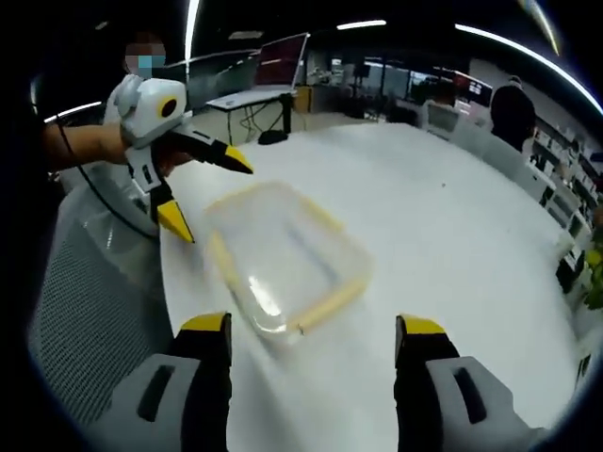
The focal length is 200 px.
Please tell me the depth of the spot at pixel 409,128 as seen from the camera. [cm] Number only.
85.5
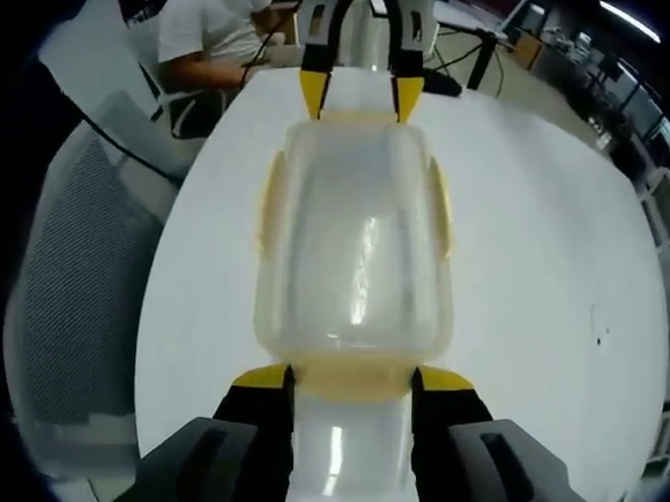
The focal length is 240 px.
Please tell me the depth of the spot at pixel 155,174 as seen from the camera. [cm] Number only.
23.5
